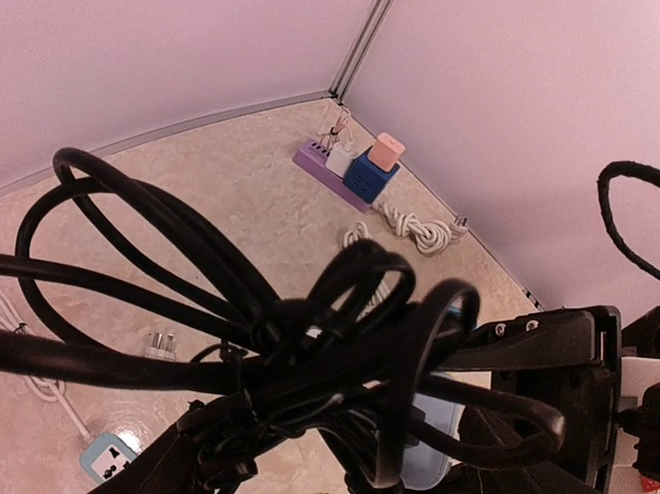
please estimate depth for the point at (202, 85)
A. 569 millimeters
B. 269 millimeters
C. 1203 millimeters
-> A
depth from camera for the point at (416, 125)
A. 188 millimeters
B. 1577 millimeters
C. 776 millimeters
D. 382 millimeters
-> C
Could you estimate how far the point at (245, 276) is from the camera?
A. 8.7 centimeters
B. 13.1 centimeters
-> A
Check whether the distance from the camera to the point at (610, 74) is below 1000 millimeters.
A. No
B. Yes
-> B
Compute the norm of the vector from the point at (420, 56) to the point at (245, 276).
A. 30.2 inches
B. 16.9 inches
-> A
